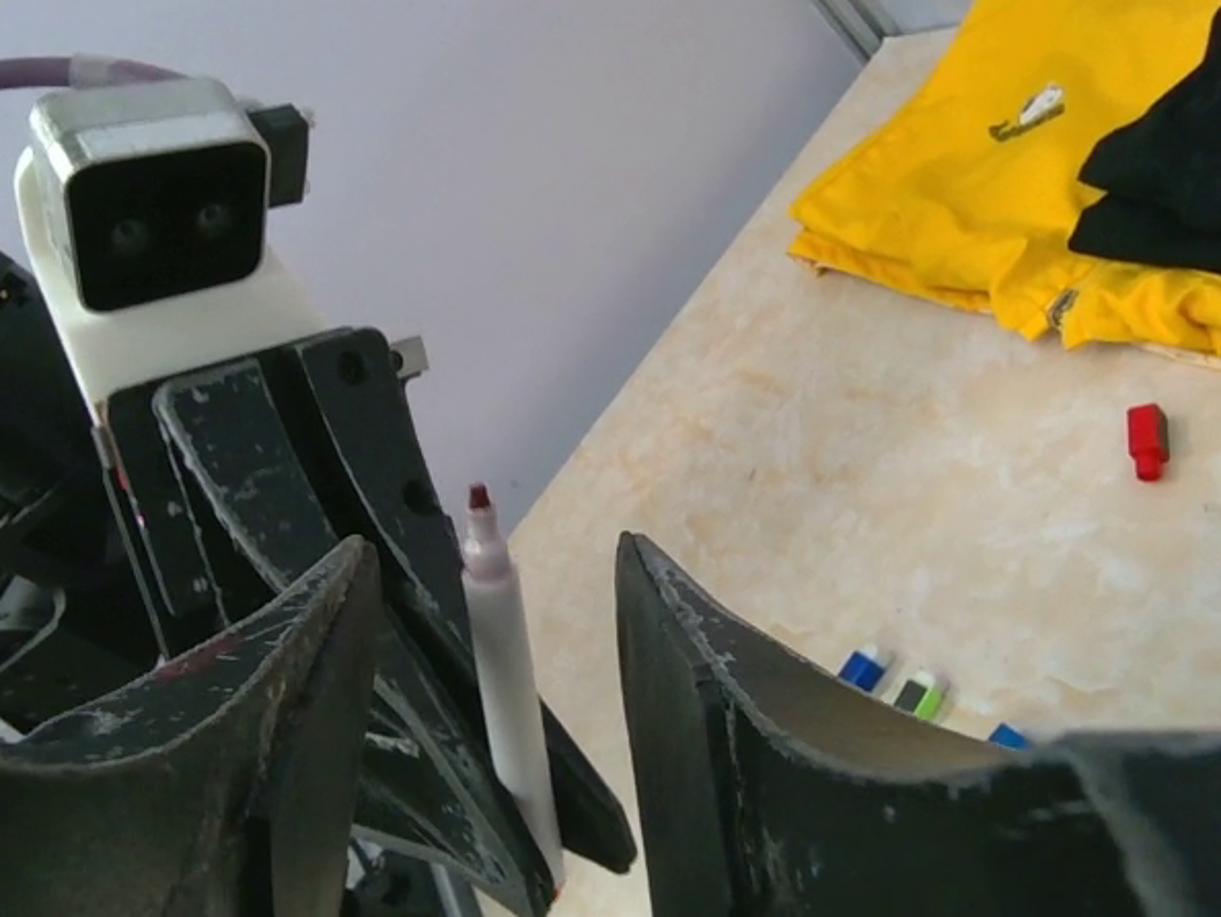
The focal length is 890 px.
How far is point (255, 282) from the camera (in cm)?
21.3
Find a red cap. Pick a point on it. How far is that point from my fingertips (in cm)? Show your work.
Where the fingertips would meet: pixel (498, 552), depth ≈ 14.9 cm
Red cap: pixel (1145, 441), depth ≈ 37.8 cm
Ahead = object depth - fingertip depth = 37.8 - 14.9 = 22.9 cm
Right of the fingertips ≈ 27.2 cm
Down from the fingertips ≈ -1.6 cm
Total distance = √(ahead² + right² + down²) = √(22.9² + 27.2² + (-1.6)²) = 35.6 cm
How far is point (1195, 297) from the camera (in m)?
0.367
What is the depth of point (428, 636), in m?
0.174
